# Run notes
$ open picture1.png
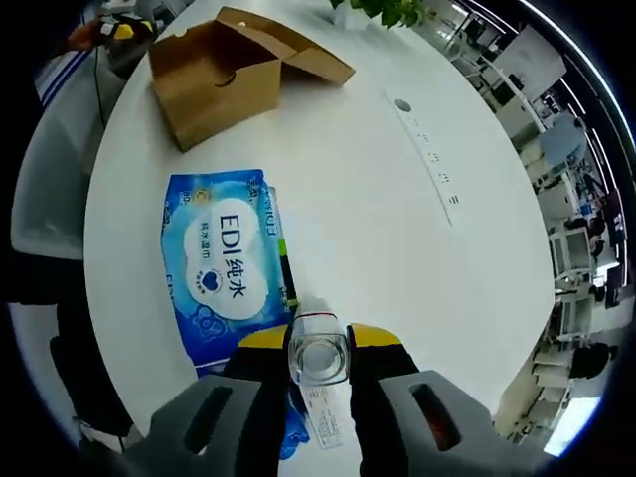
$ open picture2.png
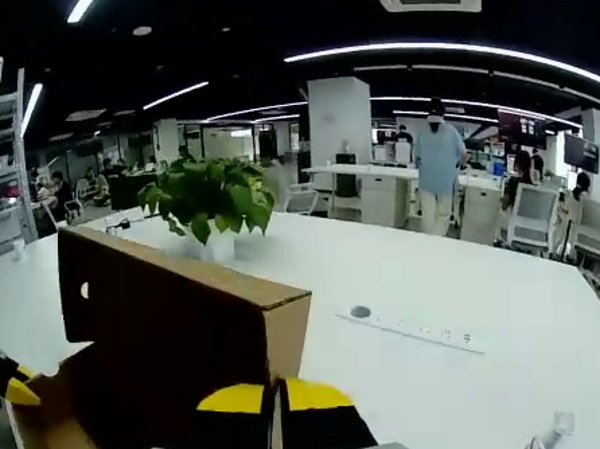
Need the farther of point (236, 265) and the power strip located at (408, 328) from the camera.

point (236, 265)

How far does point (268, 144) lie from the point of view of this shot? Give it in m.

5.50m

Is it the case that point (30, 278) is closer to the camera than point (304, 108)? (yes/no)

yes

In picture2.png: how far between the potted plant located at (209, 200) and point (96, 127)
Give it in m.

5.81m

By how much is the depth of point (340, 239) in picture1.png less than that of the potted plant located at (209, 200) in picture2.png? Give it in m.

0.43m

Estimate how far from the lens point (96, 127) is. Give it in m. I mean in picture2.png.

4.48m

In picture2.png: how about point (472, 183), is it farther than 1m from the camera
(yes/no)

yes

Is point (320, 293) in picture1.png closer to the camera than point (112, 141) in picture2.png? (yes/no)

yes

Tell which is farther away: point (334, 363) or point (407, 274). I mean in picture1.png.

point (407, 274)

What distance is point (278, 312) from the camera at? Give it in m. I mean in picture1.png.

0.17m

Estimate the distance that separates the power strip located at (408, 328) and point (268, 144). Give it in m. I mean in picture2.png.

5.41m

